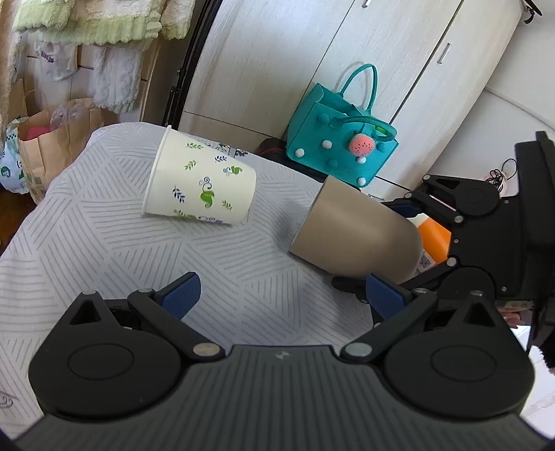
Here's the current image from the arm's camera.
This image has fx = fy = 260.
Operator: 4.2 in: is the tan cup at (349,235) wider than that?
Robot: no
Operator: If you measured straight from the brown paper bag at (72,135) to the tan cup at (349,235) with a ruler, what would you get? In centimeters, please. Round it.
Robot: 82 cm
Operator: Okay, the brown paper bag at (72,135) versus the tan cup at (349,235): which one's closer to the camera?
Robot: the tan cup
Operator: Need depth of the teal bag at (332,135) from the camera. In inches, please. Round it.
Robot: 26 in
